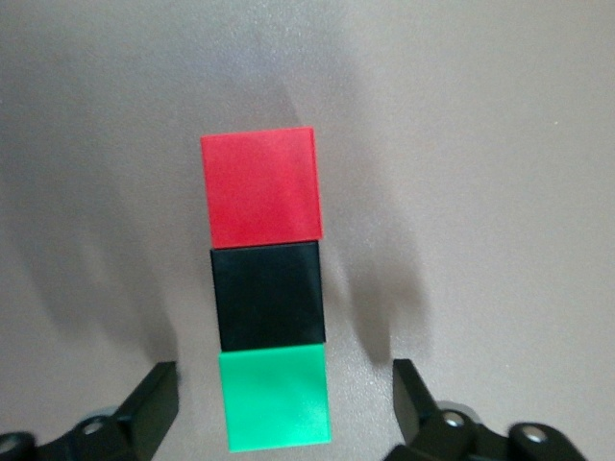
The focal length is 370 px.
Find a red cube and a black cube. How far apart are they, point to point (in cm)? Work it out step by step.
Red cube: at (261, 187), depth ~ 11.0 cm
Black cube: at (267, 297), depth ~ 11.5 cm
Offset in the image plane ~ 3.3 cm
Depth offset = 11.5 - 11.0 = 0.5 cm
Straight-line distance = sqrt(offset in the image plane**2 + depth offset**2) = sqrt(3.3**2 + 0.5**2) = 3.3 cm
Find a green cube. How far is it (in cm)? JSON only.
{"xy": [277, 396], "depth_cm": 12.0}
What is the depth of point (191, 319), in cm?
15.3
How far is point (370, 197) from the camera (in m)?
0.15
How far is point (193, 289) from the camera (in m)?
0.15
